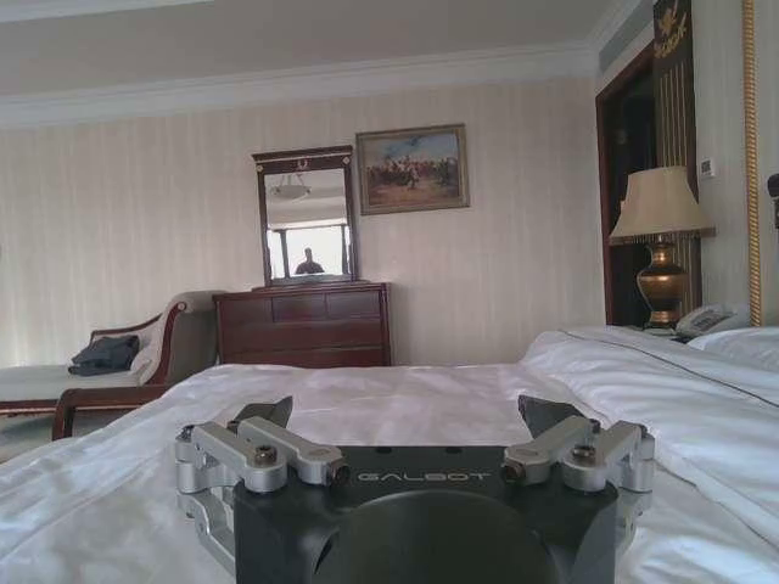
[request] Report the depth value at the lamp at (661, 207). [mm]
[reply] 2075 millimeters
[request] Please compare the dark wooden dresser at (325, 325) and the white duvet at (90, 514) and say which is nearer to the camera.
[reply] the white duvet
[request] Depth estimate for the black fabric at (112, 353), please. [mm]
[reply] 3149 millimeters
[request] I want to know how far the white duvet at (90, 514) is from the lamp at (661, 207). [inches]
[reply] 89.2 inches
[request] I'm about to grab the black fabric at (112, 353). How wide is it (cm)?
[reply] 24.0 centimeters
